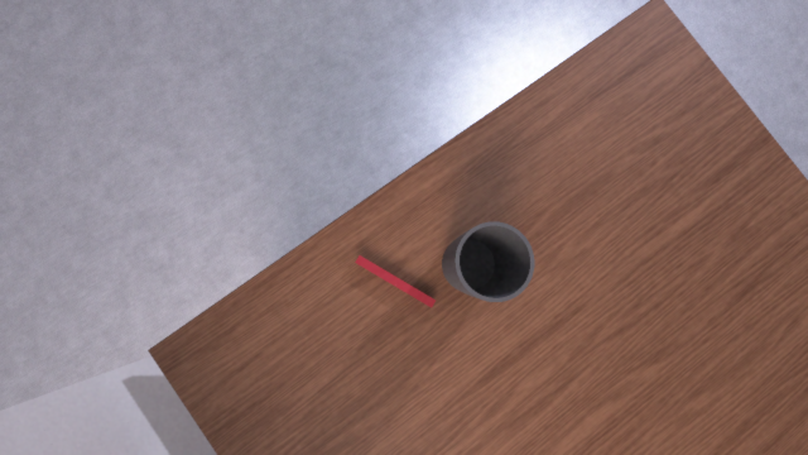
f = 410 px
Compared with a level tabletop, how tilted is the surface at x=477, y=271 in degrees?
0
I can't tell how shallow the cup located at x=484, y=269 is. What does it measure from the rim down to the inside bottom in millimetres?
135
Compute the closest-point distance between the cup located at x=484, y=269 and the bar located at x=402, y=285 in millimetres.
31
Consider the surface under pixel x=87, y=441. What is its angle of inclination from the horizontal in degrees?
90
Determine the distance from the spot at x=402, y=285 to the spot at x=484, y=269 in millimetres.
126
